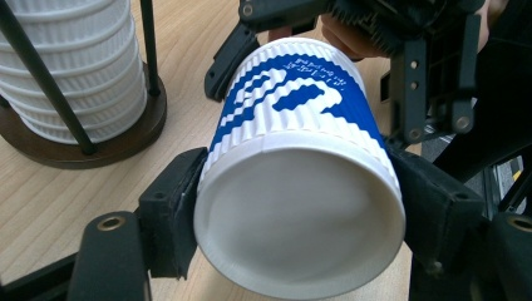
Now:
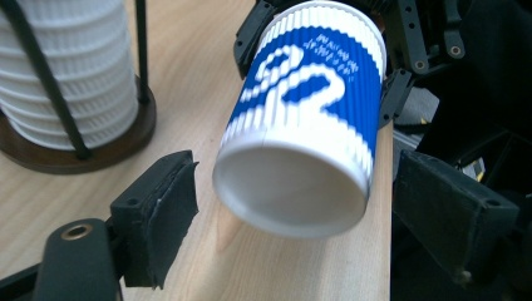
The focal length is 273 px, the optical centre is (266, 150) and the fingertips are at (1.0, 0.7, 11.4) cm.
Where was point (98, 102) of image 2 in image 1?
[101, 96]
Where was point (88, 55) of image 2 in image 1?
[85, 48]
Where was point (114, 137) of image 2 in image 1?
[121, 131]
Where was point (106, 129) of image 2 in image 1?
[111, 124]
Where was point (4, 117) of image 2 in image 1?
[12, 109]
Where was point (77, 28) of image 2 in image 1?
[70, 19]
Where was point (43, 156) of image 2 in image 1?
[50, 150]
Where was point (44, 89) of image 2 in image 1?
[39, 85]
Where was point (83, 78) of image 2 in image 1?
[82, 72]
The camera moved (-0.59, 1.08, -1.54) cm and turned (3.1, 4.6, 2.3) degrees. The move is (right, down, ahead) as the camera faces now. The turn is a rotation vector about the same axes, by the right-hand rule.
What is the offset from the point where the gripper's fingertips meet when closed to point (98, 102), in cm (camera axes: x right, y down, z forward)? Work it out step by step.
Match in image 1: (101, 96)
Lens distortion: small
Without the rotation = (101, 96) rotated by (-3.1, -4.6, -2.3) degrees = (69, 116)
Shift in x = 69 − 98 = -29 px
Pixels from centre = 69 − 266 = -197 px
Depth = (focal length × move right − pixels from centre × move ahead) / shift = (273 × (-0.59) − (-197) × (-1.54)) / (-29) = (-161.07 − 303.38) / (-29) = -464.45 / (-29) = 16.0 cm
Right of the camera = (x − centre x) × depth / focal length = (98 − 266) × 16.0 / 273 = -9.8 cm
Down from the camera = (y − centre y) × depth / focal length = (102 − 150) × 16.0 / 273 = -2.8 cm
From the fingertips = (right, down, depth) − fingertips = (-9.8, -2.8, 16.0) − (1.0, 0.7, 11.4) = (-10.8, -3.5, 4.6) cm
Between the fingers? no
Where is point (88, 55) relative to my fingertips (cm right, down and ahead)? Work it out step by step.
Match in image 1: (85, 48)
Lens distortion: small
Without the rotation = (85, 48) rotated by (-3.1, -4.6, -2.3) degrees = (51, 67)
Shift in x = 51 − 88 = -37 px
Pixels from centre = 51 − 266 = -215 px
Depth = (focal length × move right − pixels from centre × move ahead) / shift = (273 × (-0.59) − (-215) × (-1.54)) / (-37) = (-161.07 − 331.1) / (-37) = -492.17 / (-37) = 13.3 cm
Right of the camera = (x − centre x) × depth / focal length = (88 − 266) × 13.3 / 273 = -8.7 cm
Down from the camera = (y − centre y) × depth / focal length = (55 − 150) × 13.3 / 273 = -4.6 cm
From the fingertips = (right, down, depth) − fingertips = (-8.7, -4.6, 13.3) − (1.0, 0.7, 11.4) = (-9.7, -5.3, 1.9) cm
Between the fingers? no
